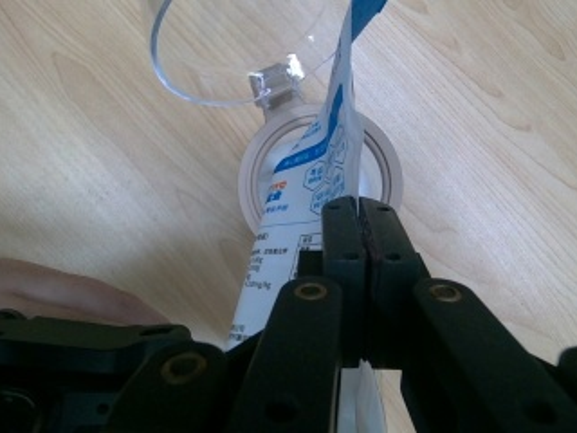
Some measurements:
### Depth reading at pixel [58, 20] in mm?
roughly 285 millimetres

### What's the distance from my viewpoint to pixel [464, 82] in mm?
roughly 279 millimetres

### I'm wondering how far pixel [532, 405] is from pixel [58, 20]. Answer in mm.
roughly 344 millimetres

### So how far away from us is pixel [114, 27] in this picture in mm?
roughly 284 millimetres

